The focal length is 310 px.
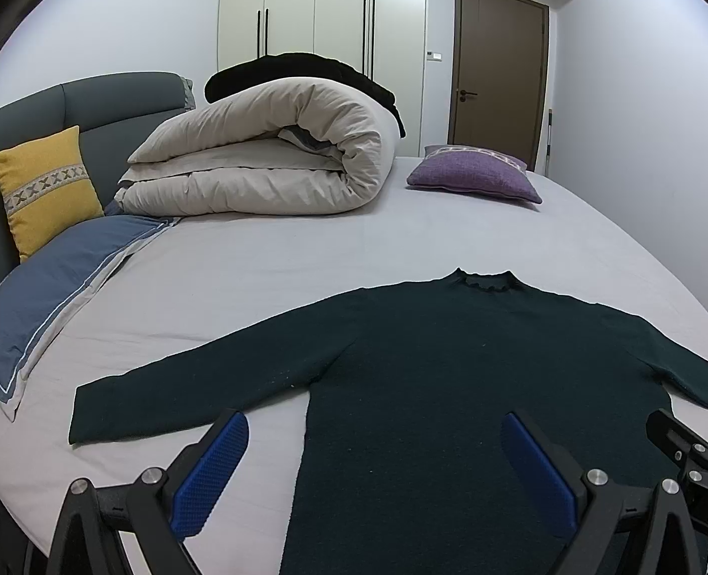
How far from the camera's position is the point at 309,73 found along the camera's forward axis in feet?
2.255

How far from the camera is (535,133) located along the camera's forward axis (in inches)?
85.12

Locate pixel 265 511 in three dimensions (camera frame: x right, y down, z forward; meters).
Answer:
(-0.076, 0.178, 0.194)

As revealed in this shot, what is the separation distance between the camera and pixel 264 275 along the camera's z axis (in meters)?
0.494

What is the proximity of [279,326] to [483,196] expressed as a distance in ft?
2.471

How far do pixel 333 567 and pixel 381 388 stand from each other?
17.5 centimetres

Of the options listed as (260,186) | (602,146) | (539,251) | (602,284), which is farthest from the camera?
(602,146)

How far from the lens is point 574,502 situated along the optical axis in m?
0.050

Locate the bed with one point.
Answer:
[282, 255]

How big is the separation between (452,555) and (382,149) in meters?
0.687

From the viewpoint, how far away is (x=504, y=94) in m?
2.050

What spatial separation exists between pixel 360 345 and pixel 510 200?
2.443 feet

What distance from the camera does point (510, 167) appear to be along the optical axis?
0.816m

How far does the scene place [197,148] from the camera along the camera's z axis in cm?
70.3

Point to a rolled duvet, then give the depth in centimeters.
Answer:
(267, 160), 70.4 centimeters

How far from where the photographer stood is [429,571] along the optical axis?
128mm

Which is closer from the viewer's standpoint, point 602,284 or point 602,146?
point 602,284

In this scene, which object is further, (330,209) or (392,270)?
(330,209)

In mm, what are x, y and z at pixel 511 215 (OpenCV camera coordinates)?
(408, -200, 722)
